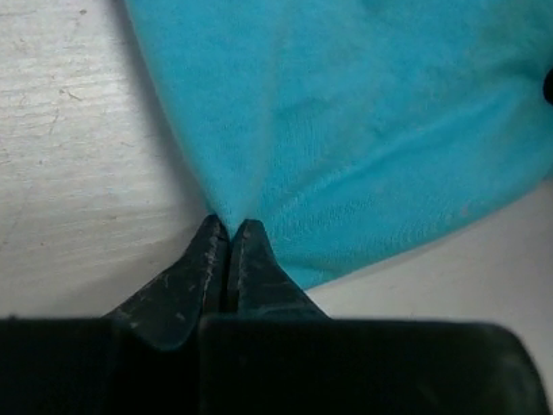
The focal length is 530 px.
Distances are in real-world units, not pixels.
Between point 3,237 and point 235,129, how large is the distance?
0.065m

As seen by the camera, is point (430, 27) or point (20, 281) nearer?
point (20, 281)

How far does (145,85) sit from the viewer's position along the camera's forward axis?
14.1 cm

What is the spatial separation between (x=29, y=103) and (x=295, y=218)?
0.252ft

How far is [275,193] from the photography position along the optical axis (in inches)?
5.87

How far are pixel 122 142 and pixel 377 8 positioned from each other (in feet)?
0.295

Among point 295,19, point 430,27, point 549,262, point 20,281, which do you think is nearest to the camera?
point 20,281

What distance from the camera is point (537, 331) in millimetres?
213

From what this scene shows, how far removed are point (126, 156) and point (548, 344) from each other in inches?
7.02

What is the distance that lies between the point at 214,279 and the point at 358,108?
3.25 inches

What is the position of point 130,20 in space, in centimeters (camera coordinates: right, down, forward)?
(-3.9, -5.0, 13.6)

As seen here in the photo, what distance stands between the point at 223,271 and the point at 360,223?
0.066 m

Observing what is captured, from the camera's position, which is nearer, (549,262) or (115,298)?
(115,298)

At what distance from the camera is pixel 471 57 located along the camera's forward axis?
17.9cm

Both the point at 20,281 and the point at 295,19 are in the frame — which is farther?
the point at 295,19

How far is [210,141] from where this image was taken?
0.462 ft

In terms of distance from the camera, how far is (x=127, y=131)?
139 millimetres

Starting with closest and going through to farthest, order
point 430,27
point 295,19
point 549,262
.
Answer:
point 295,19, point 430,27, point 549,262

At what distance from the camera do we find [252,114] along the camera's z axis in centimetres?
14.5

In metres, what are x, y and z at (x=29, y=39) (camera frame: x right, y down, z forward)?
(-0.062, -0.042, 0.127)

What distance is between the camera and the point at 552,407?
21.7 centimetres

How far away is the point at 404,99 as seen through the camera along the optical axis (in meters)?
0.169

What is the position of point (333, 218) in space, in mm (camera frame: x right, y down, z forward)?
(17, 3, 158)
